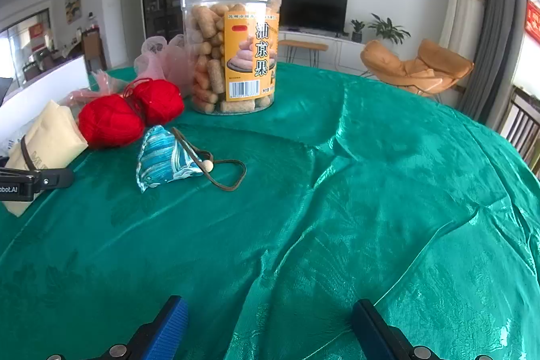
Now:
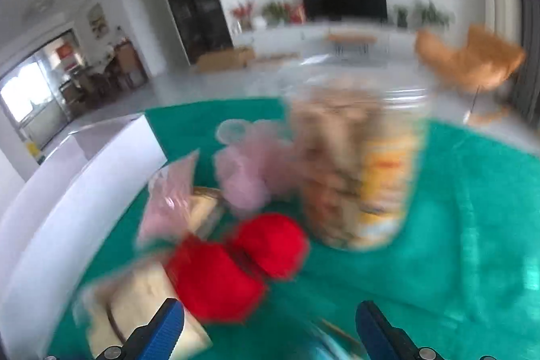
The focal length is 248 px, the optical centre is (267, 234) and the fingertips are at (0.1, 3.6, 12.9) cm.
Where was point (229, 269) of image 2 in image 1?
[119, 106]
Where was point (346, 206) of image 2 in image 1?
[212, 63]
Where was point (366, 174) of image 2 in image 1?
[225, 35]
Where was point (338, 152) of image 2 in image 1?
[207, 23]
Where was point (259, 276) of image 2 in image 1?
[141, 118]
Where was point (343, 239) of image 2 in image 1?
[216, 103]
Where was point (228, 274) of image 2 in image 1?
[117, 109]
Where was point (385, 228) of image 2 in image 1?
[249, 91]
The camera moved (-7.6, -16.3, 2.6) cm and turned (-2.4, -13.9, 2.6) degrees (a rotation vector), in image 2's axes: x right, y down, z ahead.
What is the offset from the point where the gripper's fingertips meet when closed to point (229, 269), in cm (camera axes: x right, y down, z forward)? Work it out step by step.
Match in image 1: (119, 106)
Lens distortion: too large to triangulate
Estimated depth ≈ 19.2 cm
Right of the camera = (x - centre x) × depth / focal length = (229 - 267) × 19.2 / 248 = -2.9 cm
Down from the camera = (y - centre y) × depth / focal length = (269 - 234) × 19.2 / 248 = 2.7 cm
From the fingertips = (right, down, depth) - fingertips = (-2.9, 2.7, 19.2) - (0.1, 3.6, 12.9) = (-3.0, -0.9, 6.3) cm
Would closing now pinch that exact spot? no
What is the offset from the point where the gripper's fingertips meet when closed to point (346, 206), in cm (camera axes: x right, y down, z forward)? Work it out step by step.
Match in image 1: (212, 63)
Lens distortion: too large to triangulate
Estimated depth ≈ 18.1 cm
Right of the camera ≈ 6.0 cm
Down from the camera ≈ -2.2 cm
From the fingertips = (right, down, depth) - fingertips = (6.0, -2.2, 18.1) - (0.1, 3.6, 12.9) = (5.9, -5.8, 5.2) cm
Would closing now pinch that exact spot? no
